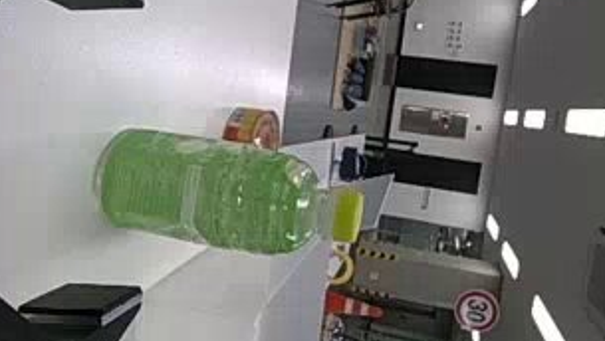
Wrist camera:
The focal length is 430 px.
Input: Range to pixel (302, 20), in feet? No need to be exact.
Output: 12 feet.
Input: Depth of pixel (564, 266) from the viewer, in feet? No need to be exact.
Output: 15 feet.
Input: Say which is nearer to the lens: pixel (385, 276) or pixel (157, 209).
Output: Pixel (157, 209).
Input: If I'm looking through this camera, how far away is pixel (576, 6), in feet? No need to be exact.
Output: 19 feet.
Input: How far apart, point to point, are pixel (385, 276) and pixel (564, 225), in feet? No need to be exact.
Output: 13 feet.
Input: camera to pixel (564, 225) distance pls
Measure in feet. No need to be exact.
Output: 16 feet.
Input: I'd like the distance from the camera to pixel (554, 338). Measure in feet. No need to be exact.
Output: 15 feet.
